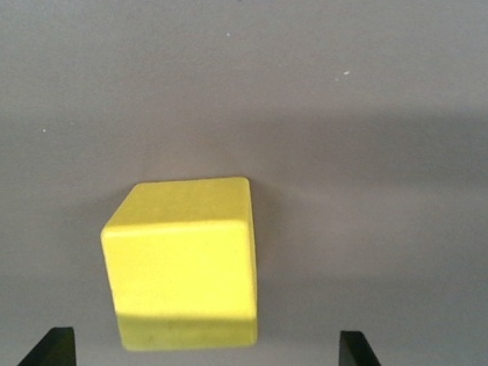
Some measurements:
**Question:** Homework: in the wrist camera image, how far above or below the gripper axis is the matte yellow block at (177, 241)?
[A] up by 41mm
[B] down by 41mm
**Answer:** A

